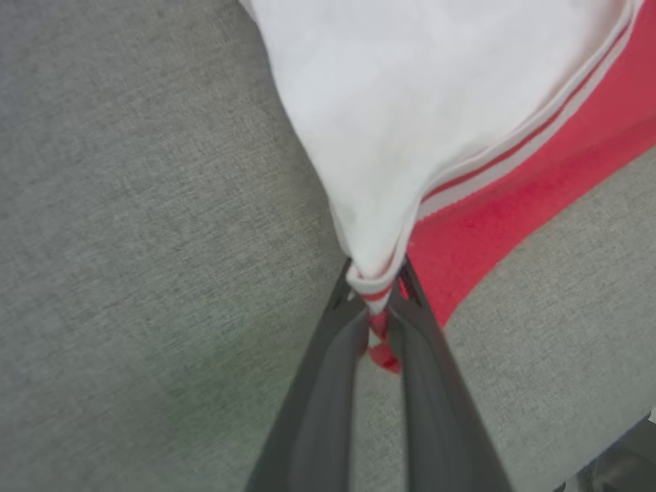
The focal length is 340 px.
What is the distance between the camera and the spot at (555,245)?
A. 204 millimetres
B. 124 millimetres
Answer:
B
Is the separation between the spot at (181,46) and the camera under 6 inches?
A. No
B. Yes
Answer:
B
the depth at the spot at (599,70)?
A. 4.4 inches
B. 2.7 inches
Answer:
A
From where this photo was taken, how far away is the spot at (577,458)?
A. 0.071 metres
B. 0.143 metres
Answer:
B
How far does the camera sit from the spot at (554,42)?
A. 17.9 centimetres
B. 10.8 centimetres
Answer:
B
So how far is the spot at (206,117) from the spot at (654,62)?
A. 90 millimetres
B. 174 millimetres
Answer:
B
